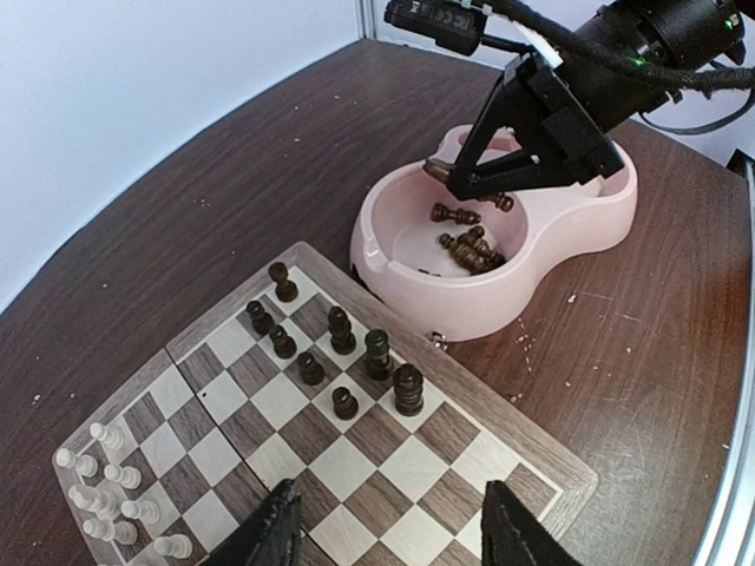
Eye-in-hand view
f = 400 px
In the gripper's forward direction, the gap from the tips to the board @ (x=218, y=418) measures 12 cm.
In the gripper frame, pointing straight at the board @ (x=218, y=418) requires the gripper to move down.
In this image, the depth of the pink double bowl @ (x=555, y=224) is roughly 29 cm.
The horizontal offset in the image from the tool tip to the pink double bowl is 13 cm to the right.
